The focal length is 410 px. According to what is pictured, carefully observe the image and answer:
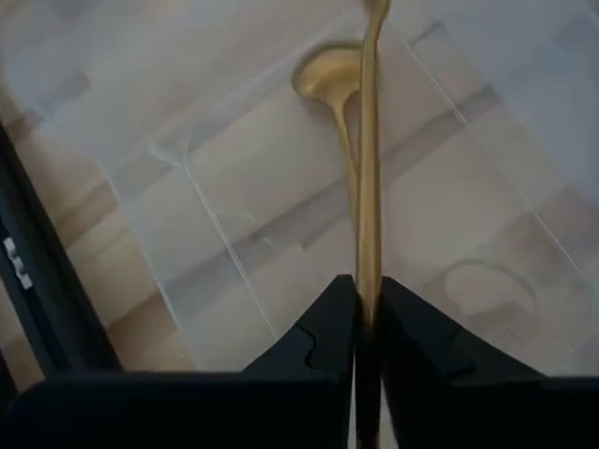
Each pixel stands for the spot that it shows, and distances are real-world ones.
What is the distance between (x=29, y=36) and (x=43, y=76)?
0.030m

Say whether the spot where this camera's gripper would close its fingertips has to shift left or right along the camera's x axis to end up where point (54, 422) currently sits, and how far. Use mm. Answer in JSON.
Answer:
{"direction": "left", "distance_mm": 40}

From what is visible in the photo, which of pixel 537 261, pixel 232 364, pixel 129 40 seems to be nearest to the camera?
pixel 537 261

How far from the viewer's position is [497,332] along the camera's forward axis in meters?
0.155

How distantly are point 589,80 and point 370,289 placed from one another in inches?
5.86

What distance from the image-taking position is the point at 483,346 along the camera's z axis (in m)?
0.065

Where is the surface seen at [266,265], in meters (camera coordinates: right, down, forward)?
(-0.015, 0.018, 0.184)

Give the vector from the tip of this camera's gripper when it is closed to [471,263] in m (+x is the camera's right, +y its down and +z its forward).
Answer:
(0.052, -0.004, 0.055)

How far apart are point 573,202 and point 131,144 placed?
209 mm

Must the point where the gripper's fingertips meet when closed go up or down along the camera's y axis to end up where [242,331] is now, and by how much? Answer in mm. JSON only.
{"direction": "down", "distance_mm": 27}

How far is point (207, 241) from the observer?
19.3 cm

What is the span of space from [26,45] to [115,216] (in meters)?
0.124

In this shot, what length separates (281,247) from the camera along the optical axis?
18.4cm

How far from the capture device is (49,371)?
0.186m

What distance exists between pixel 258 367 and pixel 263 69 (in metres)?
0.173

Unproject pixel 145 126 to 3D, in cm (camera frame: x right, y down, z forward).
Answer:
(-7.8, -5.0, 21.4)

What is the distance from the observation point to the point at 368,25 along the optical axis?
18.0 centimetres

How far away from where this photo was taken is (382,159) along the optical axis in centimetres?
18.0

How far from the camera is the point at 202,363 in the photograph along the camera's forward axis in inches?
7.22

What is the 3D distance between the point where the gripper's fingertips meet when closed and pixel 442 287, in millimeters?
69

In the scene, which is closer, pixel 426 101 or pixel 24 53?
pixel 426 101

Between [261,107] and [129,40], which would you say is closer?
[261,107]

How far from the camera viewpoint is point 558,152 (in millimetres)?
161

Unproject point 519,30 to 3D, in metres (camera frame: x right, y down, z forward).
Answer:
(0.099, -0.088, 0.174)

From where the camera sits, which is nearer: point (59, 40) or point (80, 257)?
point (80, 257)

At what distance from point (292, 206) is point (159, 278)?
0.237 ft

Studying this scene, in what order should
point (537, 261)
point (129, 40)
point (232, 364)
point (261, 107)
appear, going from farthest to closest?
point (129, 40) → point (261, 107) → point (232, 364) → point (537, 261)
